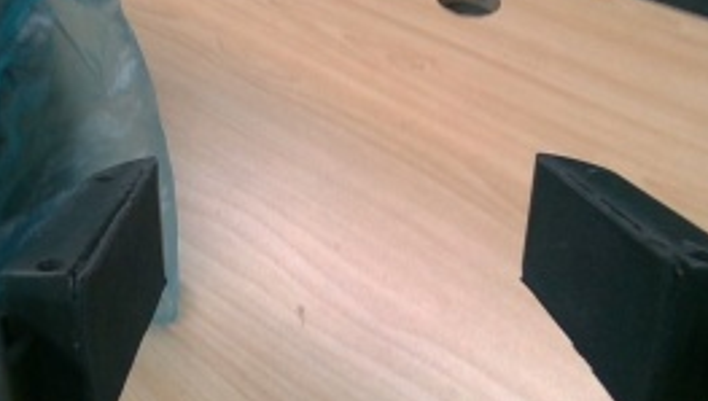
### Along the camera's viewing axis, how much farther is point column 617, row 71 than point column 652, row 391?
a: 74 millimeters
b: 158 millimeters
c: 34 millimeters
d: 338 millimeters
d

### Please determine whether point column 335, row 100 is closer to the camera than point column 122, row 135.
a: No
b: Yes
a

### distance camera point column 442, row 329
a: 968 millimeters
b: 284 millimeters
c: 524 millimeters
b

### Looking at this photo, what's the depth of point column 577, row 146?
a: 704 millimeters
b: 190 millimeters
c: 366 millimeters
c

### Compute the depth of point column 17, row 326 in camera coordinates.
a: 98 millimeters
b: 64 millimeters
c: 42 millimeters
b

